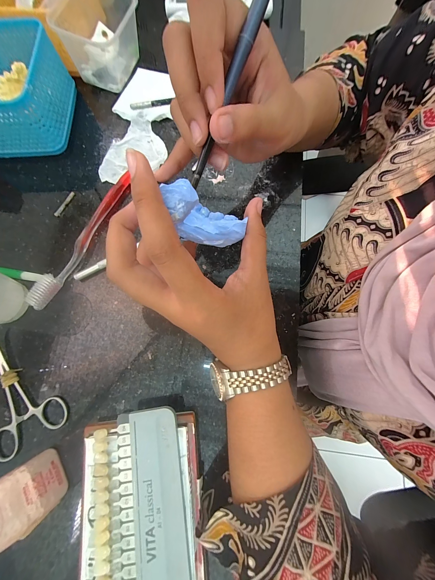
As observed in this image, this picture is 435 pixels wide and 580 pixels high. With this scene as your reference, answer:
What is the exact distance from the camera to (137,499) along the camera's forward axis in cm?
16.3

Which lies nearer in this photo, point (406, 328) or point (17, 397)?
point (406, 328)

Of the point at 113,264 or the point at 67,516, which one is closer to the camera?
the point at 113,264

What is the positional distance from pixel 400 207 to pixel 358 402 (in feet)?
0.542

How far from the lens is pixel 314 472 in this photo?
139mm

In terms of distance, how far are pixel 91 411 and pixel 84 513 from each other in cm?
7.2

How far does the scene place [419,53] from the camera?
0.567 feet

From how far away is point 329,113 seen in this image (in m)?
0.211

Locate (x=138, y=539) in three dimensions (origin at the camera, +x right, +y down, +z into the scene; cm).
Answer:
(-5.9, 18.6, 15.7)

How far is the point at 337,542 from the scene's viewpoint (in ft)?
0.416

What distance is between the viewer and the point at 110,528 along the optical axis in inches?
6.21

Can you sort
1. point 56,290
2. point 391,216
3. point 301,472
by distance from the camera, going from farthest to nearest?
point 56,290 → point 391,216 → point 301,472

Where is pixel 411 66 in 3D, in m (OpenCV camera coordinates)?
(0.167, -0.192, 0.180)

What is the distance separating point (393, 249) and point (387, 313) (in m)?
0.051

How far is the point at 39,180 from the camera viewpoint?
26.6 centimetres

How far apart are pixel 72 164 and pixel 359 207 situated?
0.337 meters

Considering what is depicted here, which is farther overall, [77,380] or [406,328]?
[77,380]

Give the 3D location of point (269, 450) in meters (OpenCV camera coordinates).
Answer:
(0.033, 0.103, 0.136)

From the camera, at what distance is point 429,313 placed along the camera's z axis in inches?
5.50

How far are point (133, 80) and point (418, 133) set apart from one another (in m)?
0.352

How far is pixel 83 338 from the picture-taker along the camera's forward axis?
0.718 ft

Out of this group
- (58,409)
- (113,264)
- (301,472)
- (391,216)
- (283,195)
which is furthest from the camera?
(283,195)

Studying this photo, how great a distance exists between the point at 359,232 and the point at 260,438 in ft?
0.611
